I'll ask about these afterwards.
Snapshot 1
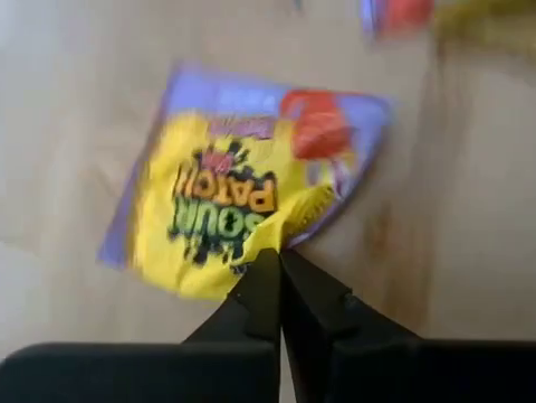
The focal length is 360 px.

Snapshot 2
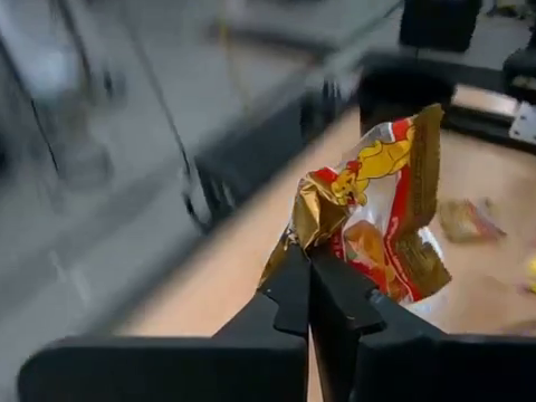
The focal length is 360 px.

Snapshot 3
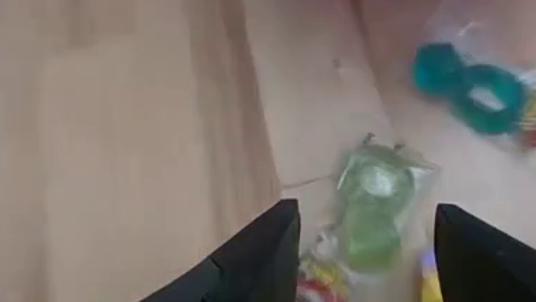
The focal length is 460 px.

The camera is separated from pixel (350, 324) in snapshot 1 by 0.06 m.
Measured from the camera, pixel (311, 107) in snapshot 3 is 0.18 m away.
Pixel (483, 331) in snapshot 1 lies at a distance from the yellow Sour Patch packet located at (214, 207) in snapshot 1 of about 0.09 m.
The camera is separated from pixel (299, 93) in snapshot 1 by 0.12 m.
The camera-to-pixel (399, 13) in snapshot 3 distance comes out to 0.18 m.
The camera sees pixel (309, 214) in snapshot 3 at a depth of 0.17 m.
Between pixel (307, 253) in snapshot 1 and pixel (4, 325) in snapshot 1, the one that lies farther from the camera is pixel (4, 325) in snapshot 1.
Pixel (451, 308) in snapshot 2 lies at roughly 0.41 m from the camera.
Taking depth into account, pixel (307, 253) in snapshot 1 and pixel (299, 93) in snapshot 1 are 0.05 m apart.
